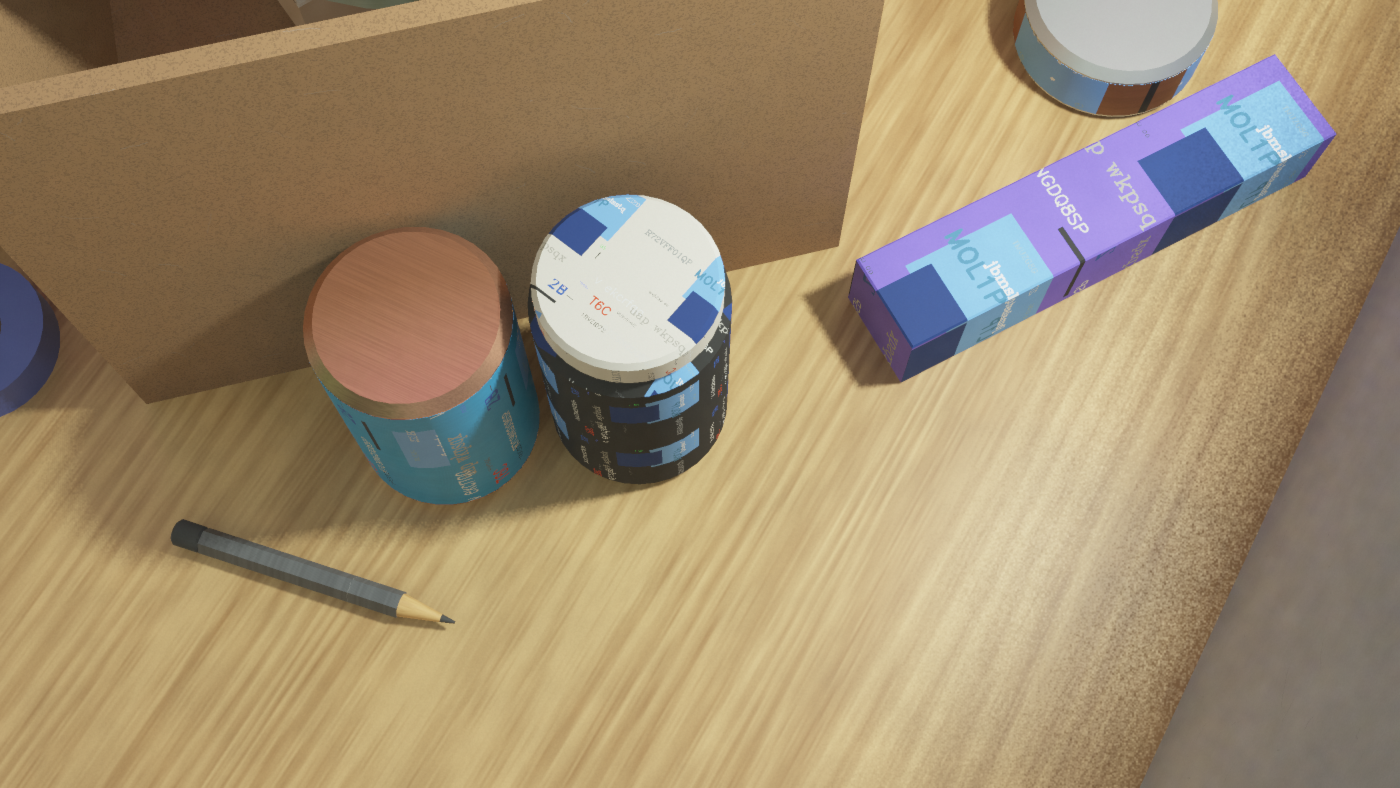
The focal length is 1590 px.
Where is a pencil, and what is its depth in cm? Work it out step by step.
Position in the image: (301, 572)
Edges: (172, 530), (454, 622)
Size in the image = sqrt((454 - 172)^2 + (622 - 530)^2) = 297 px
Real size: about 11.9 cm
Distance from the camera = focal length * real size / size in the image = 1590 * 11.9 / 297 = 63.7 cm
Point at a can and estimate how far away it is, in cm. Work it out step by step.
Position in the image: (425, 363)
Edges: (338, 410), (517, 321)
Size in the image = sqrt((517 - 338)^2 + (410 - 321)^2) = 200 px
Real size: about 6.9 cm
Distance from the camera = focal length * real size / size in the image = 1590 * 6.9 / 200 = 54.9 cm
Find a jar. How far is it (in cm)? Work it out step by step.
Position in the image: (633, 336)
Edges: (533, 339), (729, 339)
Size in the image = 729 - 533 = 196 px
Real size: about 6.9 cm
Distance from the camera = focal length * real size / size in the image = 1590 * 6.9 / 196 = 56.0 cm
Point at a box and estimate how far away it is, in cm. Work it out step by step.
Position in the image: (1087, 216)
Edges: (867, 327), (1310, 101)
Size in the image = sqrt((1310 - 867)^2 + (327 - 101)^2) = 497 px
Real size: about 21.1 cm
Distance from the camera = focal length * real size / size in the image = 1590 * 21.1 / 497 = 67.5 cm
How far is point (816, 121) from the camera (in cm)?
58.2
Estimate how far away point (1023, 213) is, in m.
0.651
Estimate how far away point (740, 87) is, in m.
0.547
